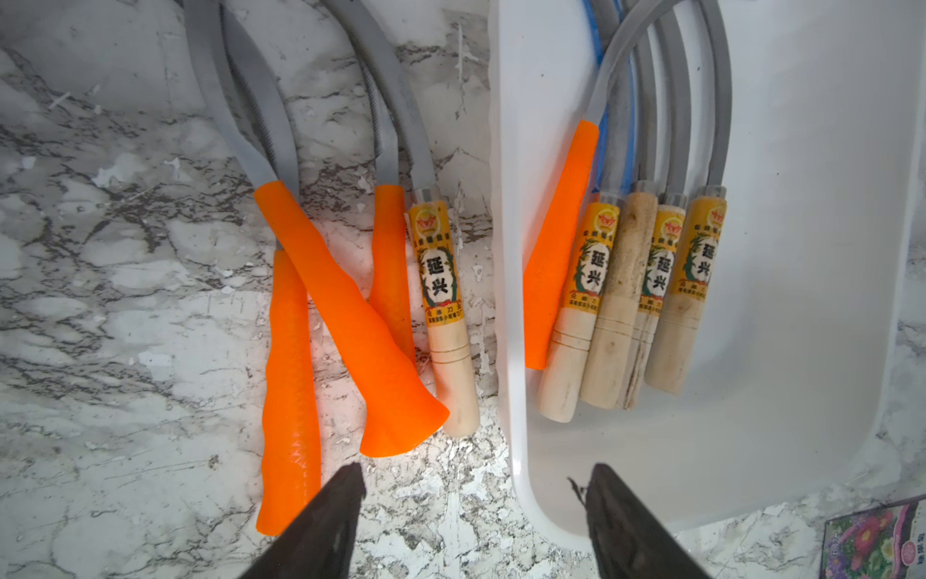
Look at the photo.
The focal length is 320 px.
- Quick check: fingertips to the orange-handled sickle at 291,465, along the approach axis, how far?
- 5.6 cm
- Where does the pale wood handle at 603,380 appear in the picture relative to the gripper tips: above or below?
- Above
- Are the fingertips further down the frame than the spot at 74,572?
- No
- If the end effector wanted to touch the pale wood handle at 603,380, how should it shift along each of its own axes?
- 8.3 cm right, 4.4 cm down and 9.1 cm forward
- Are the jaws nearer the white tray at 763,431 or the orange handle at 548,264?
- The orange handle
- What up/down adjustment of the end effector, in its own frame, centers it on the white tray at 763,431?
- 8.7 cm down
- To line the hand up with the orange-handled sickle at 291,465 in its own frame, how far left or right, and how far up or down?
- 9.6 cm left and 6.9 cm down
